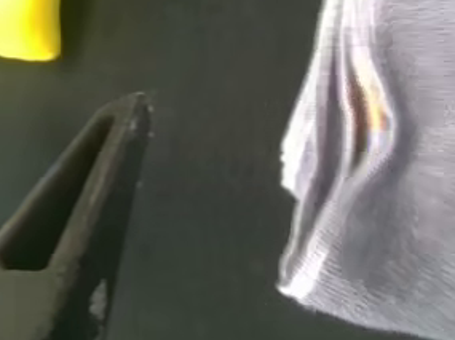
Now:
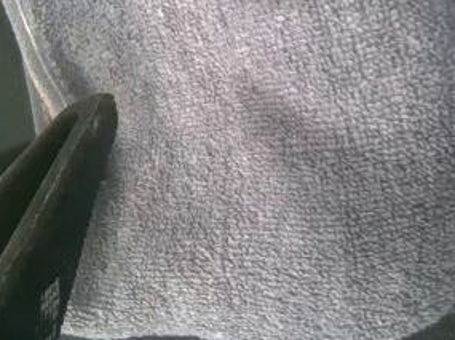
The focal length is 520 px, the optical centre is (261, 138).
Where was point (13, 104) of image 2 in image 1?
[208, 75]
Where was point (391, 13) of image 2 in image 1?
out of view
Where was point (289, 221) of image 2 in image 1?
out of view
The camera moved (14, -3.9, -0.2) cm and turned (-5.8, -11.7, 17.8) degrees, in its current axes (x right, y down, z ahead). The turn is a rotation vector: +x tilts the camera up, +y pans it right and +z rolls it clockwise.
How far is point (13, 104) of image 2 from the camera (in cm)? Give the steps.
In image 1: (208, 75)
Lens distortion: small
Without the rotation = (208, 75) rotated by (5.8, 11.7, -17.8) degrees = (288, 25)
Disparity in x = 288 - 13 = 275 px
Pixels from centre = 288 - 261 = 27 px
Depth = (focal length * move right - pixels from centre * move ahead) / disparity = (520 * 14 - 27 * (-0.2)) / 275 = (7280 - (-5.4)) / 275 = 7285.4 / 275 = 26.5 cm
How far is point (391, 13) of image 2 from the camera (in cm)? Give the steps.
In image 1: out of view, so can't triangulate
Depth by eye ≈ 11.6 cm
